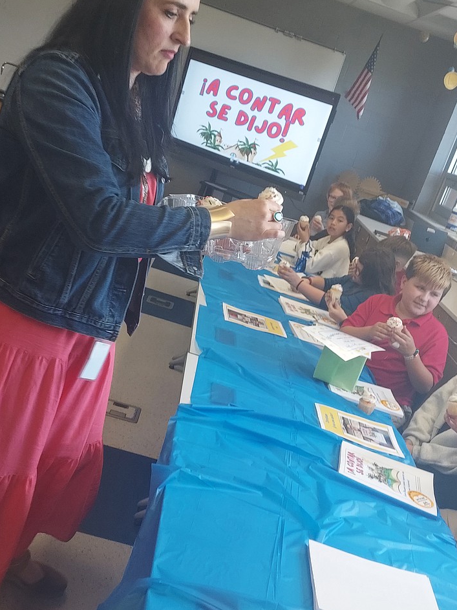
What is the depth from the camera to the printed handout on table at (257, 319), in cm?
241.2
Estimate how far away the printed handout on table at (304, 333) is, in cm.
242.0
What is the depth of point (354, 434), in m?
1.759
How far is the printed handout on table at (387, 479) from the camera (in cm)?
153.6
